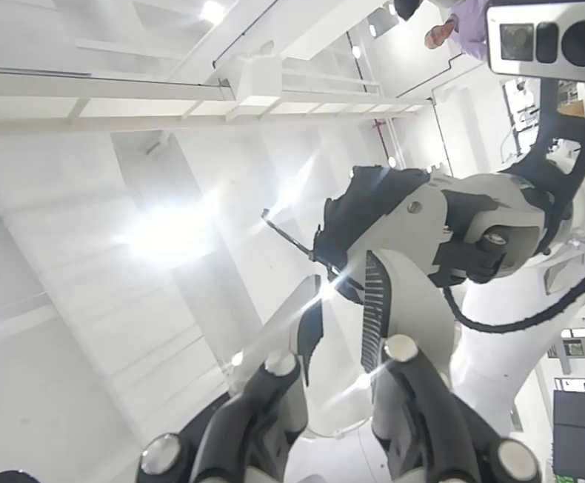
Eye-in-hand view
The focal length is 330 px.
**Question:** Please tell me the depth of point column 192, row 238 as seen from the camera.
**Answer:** 4.95 metres

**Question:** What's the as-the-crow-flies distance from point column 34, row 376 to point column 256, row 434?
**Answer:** 4.82 metres

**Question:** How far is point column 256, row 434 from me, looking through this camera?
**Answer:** 0.07 metres

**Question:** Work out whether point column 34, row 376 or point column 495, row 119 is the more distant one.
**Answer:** point column 495, row 119

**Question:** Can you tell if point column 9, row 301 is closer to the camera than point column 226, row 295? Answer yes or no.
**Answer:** yes

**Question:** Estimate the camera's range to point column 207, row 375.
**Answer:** 4.84 metres

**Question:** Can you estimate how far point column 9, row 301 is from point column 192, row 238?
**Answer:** 2.02 metres

